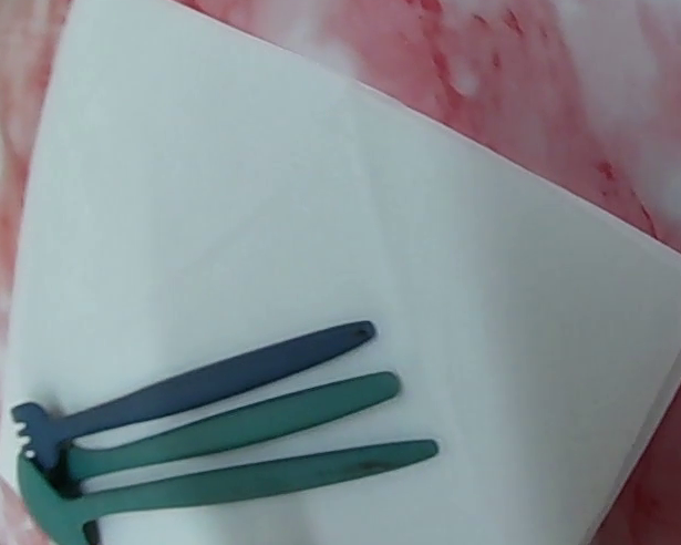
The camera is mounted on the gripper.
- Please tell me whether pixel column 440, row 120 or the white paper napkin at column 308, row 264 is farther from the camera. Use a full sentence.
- In terms of distance to the camera, between pixel column 440, row 120 and the white paper napkin at column 308, row 264 the larger belongs to the white paper napkin at column 308, row 264.
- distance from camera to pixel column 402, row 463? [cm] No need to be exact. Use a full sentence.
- The z-distance from the camera to pixel column 402, row 463 is 13 cm.
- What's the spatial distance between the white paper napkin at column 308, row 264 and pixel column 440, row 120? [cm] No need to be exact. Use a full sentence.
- Between the white paper napkin at column 308, row 264 and pixel column 440, row 120, the distance is 4 cm.
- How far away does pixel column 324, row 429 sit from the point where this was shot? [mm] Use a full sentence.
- The estimated depth of pixel column 324, row 429 from the camera is 148 mm.
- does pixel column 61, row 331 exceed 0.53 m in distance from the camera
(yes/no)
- No.
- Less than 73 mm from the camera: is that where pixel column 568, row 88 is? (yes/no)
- No.
